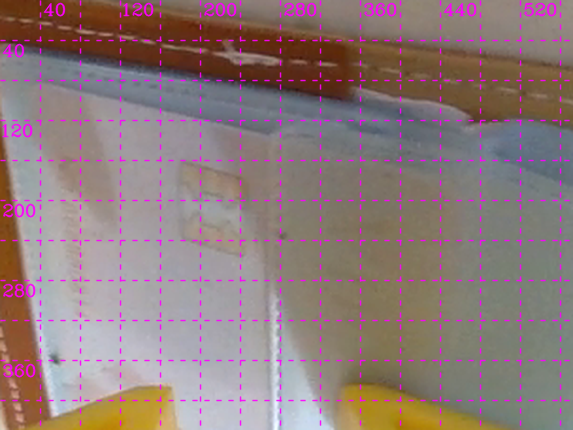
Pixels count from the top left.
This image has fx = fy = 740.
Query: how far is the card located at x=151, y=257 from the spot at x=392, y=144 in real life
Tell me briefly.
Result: Looks like 3.7 cm.
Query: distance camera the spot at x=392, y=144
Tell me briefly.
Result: I'd estimate 7.6 cm.
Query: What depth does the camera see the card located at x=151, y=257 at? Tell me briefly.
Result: 9.6 cm or so.
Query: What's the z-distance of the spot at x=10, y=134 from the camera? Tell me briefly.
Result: It's roughly 9.6 cm from the lens.
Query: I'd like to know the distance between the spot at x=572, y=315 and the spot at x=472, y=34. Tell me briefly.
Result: Approximately 3.0 cm.
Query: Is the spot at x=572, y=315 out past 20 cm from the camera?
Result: No.
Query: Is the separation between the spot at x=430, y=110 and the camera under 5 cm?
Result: No.
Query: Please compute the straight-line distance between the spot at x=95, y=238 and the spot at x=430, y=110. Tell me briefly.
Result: Somewhere around 4.8 cm.
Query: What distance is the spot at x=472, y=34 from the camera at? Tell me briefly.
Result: Maybe 7.4 cm.
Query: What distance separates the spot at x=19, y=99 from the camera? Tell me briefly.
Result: That's 9.2 cm.
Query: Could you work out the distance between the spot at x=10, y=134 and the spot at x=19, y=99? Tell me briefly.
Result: Around 0.6 cm.
